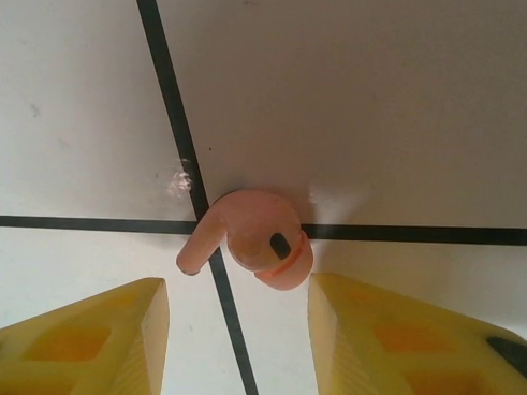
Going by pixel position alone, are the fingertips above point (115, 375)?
Yes.
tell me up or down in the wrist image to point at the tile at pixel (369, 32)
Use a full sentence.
For the jaws to point directly at the tile at pixel (369, 32), the camera frame direction is up.
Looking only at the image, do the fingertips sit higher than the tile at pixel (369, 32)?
No.
